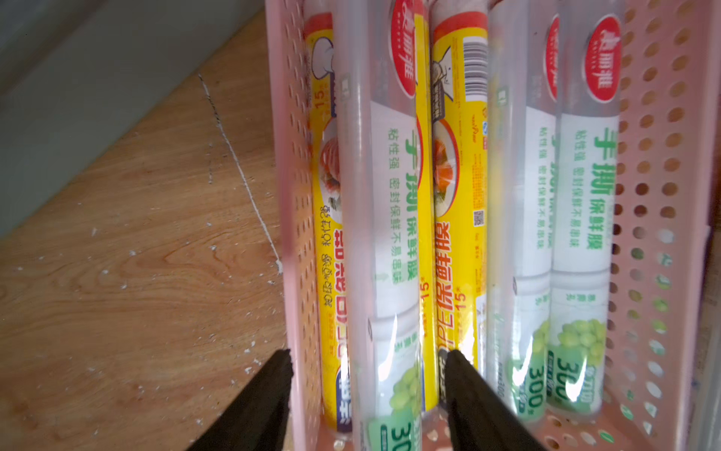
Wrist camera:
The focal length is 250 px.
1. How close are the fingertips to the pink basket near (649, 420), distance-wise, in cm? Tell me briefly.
Roughly 23.9 cm.
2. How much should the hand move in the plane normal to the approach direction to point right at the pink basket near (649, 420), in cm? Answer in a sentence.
The gripper should go 20.6 cm to the right and 11.6 cm down.
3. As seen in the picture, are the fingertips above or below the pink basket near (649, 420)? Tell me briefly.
The fingertips appear above the pink basket near (649, 420) in the picture.
